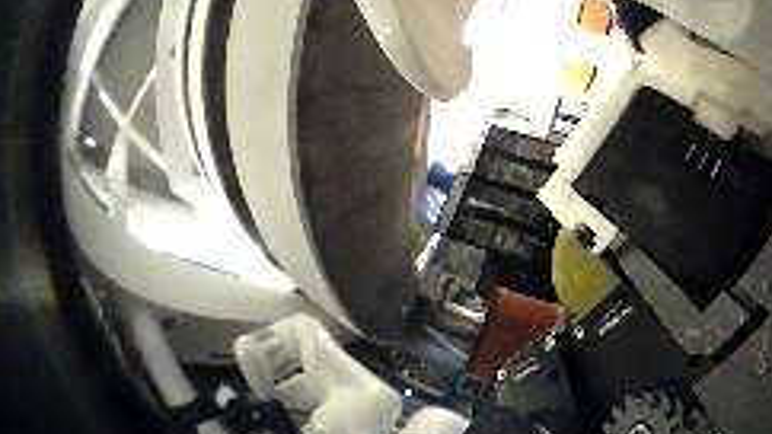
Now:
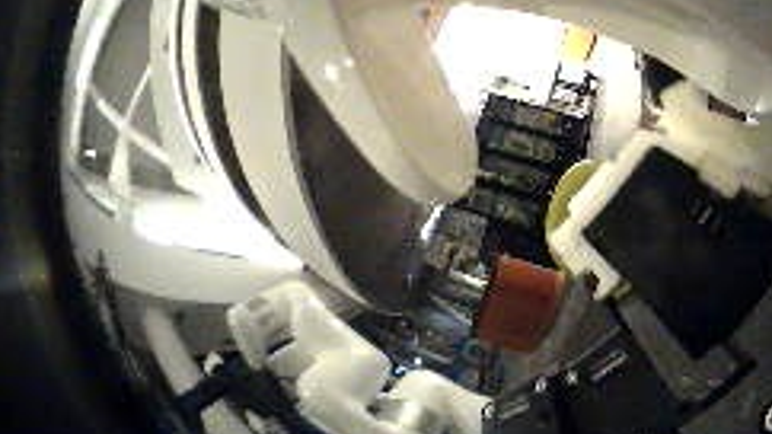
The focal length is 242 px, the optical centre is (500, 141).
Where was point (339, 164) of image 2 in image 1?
[340, 190]
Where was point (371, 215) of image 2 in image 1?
[369, 243]
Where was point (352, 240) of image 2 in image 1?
[348, 268]
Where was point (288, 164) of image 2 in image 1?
[289, 187]
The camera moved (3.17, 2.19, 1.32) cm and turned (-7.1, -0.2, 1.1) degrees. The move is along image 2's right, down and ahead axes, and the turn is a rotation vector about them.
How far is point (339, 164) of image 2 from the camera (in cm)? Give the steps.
In image 1: (340, 190)
Lens distortion: too large to triangulate
Estimated depth ≈ 189.0 cm
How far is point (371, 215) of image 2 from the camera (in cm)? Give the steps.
In image 1: (369, 243)
Lens distortion: too large to triangulate
Estimated depth ≈ 247.4 cm
